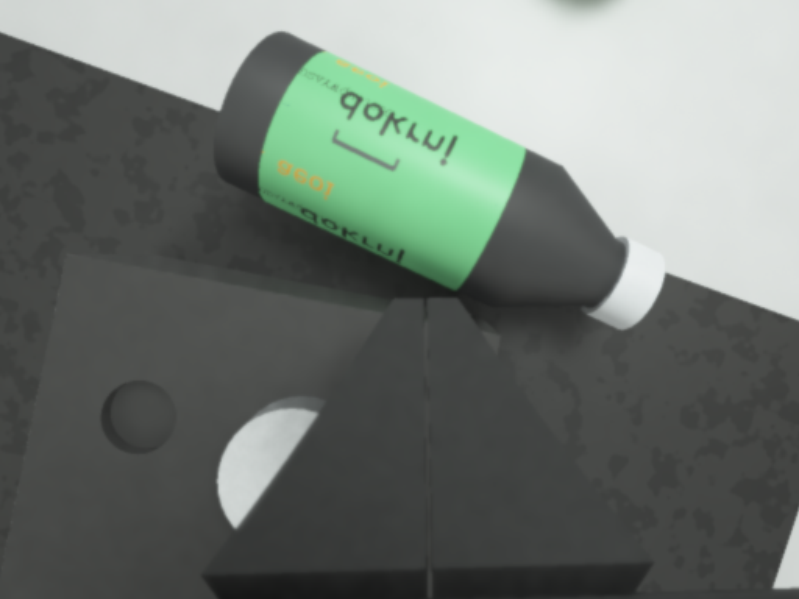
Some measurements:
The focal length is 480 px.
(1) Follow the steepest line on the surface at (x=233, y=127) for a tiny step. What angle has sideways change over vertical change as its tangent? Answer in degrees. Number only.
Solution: 65
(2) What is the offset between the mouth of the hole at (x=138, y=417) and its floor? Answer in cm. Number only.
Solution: 0.5
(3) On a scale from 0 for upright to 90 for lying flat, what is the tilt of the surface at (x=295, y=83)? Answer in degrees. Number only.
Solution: 73
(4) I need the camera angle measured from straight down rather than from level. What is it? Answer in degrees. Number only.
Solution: 5
